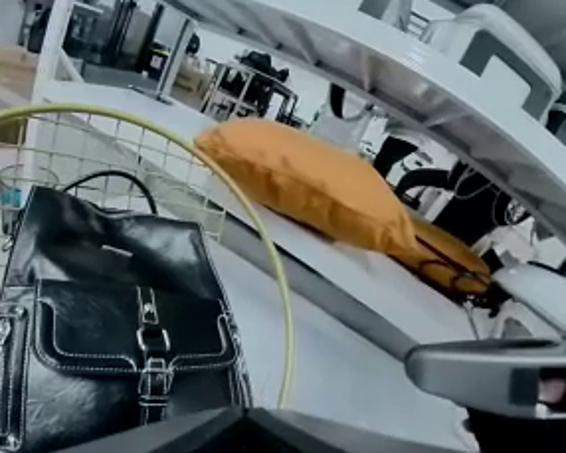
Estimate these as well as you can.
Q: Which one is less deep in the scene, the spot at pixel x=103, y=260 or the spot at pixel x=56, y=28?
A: That would be the spot at pixel x=103, y=260.
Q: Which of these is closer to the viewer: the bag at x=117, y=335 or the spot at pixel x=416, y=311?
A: That would be the bag at x=117, y=335.
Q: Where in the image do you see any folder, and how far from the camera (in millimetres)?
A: I'd need a view that shows the folder, and this one doesn't.
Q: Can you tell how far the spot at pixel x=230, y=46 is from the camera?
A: The spot at pixel x=230, y=46 sits about 5063 millimeters away.
